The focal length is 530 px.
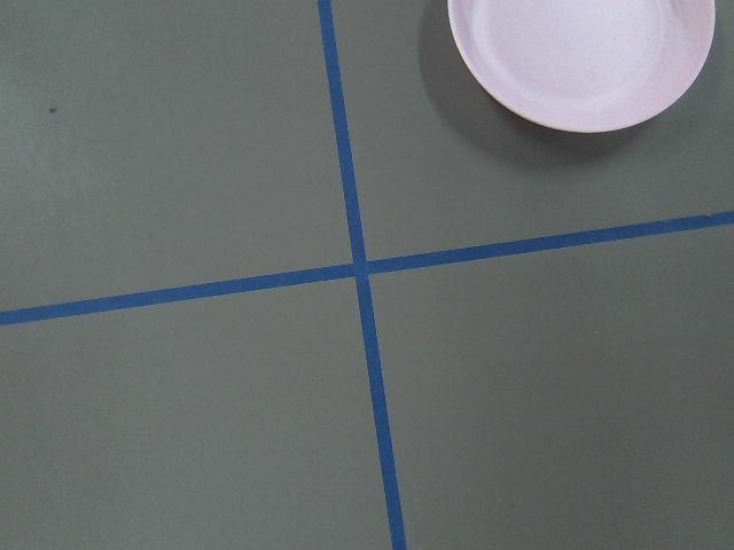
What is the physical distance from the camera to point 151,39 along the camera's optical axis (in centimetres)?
41.6

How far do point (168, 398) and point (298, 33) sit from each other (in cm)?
29.6

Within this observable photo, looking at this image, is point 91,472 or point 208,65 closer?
point 91,472

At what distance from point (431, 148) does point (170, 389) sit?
267mm

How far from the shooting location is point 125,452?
38.7 cm

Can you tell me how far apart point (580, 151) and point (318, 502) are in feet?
1.082

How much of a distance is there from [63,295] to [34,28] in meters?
0.214

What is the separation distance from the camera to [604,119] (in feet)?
1.305

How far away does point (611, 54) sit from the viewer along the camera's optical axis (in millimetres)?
412

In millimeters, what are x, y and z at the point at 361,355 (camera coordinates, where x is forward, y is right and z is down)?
(396, -4, 58)

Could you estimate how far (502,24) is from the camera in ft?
1.352

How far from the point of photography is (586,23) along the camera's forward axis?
41.4 cm

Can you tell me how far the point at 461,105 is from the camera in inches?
16.28

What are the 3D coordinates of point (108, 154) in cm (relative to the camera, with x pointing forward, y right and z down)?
(40.8, -19.8, -9.5)

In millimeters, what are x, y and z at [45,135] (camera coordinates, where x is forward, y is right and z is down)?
(408, -248, -109)

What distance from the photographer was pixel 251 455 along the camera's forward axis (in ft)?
1.274

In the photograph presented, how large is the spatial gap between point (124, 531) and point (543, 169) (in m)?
0.410

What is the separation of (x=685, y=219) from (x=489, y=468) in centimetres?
24.1

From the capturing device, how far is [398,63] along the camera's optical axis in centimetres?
41.6
